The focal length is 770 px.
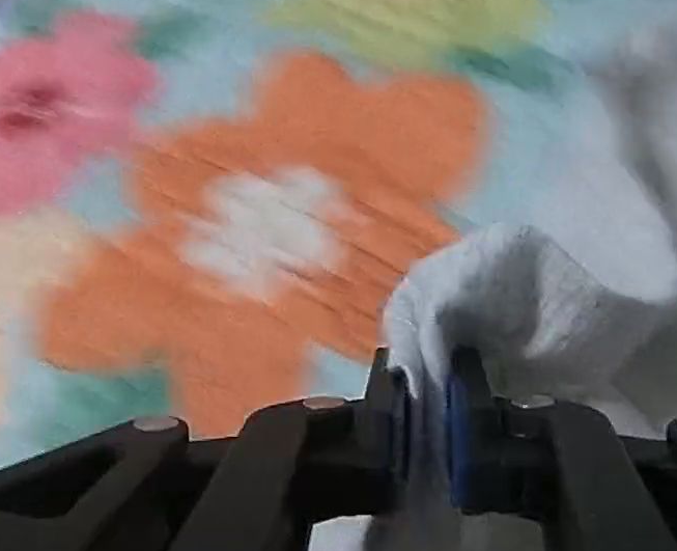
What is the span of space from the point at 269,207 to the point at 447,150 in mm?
72

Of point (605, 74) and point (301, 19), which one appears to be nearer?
point (605, 74)

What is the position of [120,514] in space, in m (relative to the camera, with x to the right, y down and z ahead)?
(-0.024, 0.026, 0.079)

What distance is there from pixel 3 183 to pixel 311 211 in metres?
0.18

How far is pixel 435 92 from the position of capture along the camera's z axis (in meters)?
0.32

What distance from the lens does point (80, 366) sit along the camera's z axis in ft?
0.91

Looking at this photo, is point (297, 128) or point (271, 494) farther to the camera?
point (297, 128)

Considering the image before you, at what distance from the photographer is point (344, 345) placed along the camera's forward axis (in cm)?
25.2

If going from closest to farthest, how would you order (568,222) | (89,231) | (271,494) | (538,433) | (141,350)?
(271,494) → (538,433) → (568,222) → (141,350) → (89,231)

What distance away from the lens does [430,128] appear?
0.992 feet

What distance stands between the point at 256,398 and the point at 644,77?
19.1cm

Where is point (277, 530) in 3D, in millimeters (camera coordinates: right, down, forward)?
(-7, 26, 76)

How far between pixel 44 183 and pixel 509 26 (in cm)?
23.2

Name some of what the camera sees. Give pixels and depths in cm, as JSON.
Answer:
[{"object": "bedspread", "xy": [305, 126], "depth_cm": 32.7}]

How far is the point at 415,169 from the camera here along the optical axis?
0.29m

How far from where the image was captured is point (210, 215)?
307 mm

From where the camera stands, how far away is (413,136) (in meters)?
0.30

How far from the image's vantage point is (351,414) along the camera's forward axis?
0.357 feet
